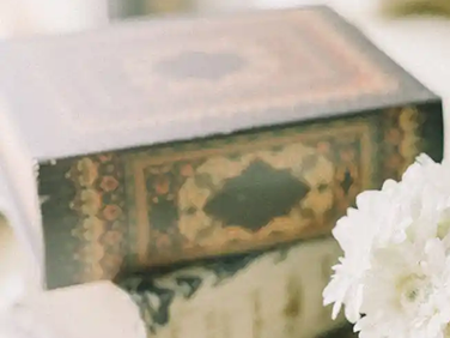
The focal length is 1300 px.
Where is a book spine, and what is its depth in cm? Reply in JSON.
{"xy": [222, 191], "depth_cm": 62.0}
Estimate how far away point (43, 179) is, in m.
0.574
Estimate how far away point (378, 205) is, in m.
0.543
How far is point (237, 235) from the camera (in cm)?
63.4
